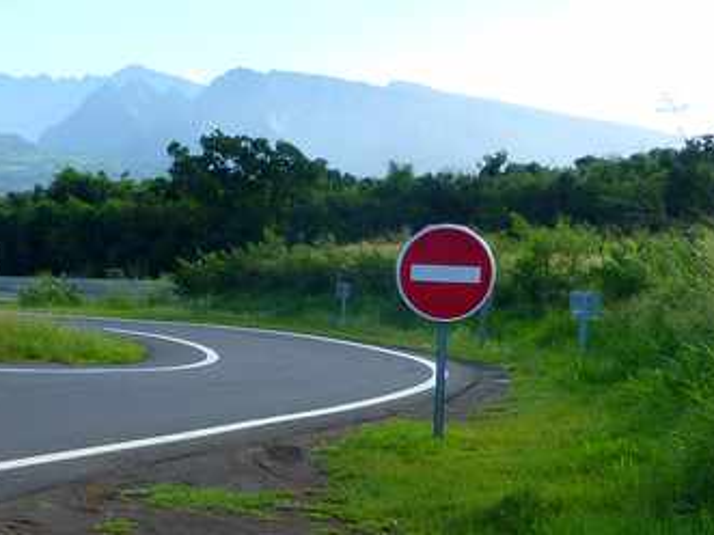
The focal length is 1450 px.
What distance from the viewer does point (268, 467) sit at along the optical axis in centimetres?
864

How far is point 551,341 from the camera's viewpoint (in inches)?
923

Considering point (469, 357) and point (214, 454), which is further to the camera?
point (469, 357)

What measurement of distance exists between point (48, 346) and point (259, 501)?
1367 cm

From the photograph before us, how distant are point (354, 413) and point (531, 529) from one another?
6.08 metres

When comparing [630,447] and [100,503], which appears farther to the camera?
[630,447]

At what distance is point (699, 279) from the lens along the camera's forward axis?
41.2ft

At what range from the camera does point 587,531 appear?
20.7 ft

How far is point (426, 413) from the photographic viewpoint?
12.7 meters

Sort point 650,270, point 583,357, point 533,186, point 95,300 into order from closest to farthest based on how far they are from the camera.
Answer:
point 583,357, point 650,270, point 95,300, point 533,186

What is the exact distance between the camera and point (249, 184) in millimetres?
64121

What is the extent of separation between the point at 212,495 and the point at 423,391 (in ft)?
26.3

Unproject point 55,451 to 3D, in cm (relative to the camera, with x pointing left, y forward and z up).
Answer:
(192, 909, -118)

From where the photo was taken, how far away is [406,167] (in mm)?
64287

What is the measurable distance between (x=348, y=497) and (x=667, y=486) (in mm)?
1558

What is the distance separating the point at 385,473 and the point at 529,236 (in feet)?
84.4

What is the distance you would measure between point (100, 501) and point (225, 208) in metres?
57.2

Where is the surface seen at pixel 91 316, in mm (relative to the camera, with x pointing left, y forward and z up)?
(6986, 37853, -1285)

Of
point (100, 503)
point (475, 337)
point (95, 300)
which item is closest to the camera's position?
point (100, 503)

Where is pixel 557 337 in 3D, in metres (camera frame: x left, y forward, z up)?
(-3.09, 23.51, -1.10)

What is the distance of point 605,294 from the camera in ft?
84.1

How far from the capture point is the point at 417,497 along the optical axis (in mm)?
7429

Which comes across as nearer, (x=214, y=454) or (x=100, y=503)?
(x=100, y=503)
